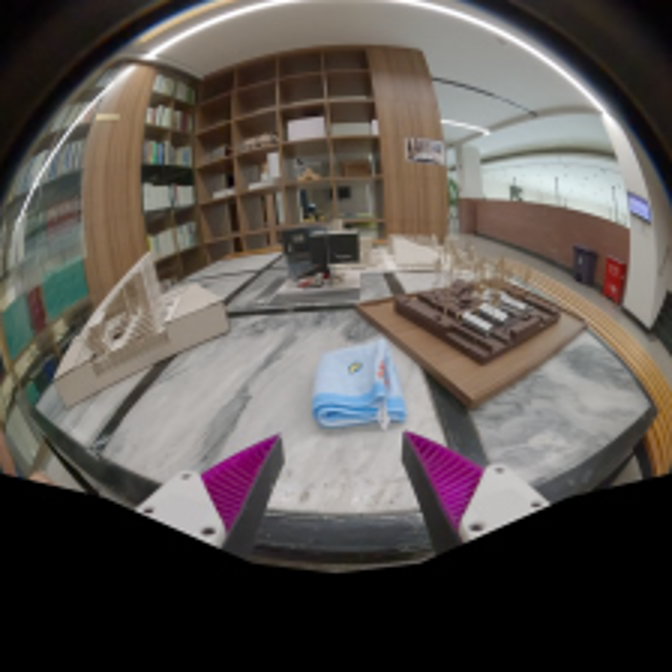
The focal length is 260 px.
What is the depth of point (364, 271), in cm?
107.3
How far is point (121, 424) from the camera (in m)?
0.334
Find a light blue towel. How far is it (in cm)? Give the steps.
Location: (361, 382)
Edges: (316, 384), (397, 384)
Size in pixels = 397 − 316 = 81 px
Actual size ≈ 11.6 cm
Distance = focal length × actual size / size in pixels = 260 × 11.6 / 81 = 37.2 cm
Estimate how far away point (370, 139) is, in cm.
225.9
